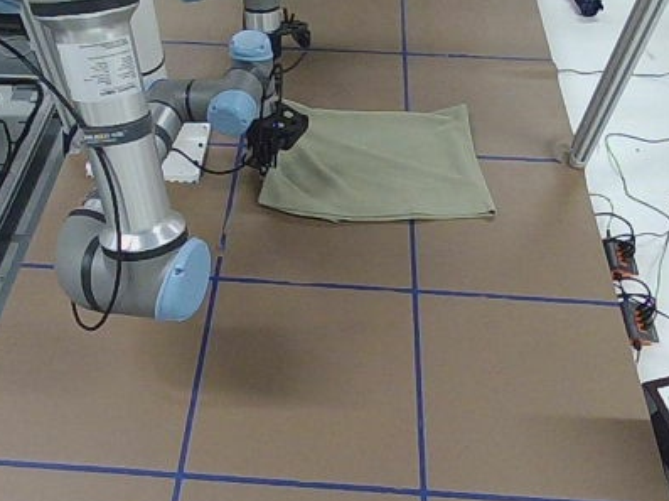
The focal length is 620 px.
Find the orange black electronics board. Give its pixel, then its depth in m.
(639, 312), 1.280 m
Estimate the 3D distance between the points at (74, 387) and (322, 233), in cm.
58.0
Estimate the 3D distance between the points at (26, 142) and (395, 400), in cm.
207.5
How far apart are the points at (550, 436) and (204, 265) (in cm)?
65.5
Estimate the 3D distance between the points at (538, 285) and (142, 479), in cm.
83.6
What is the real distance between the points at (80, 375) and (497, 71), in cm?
129.2
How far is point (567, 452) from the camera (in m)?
1.05
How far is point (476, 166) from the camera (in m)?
1.43
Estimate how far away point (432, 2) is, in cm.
185.2
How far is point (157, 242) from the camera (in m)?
0.79
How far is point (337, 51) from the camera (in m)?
1.70
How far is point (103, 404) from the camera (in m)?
1.09
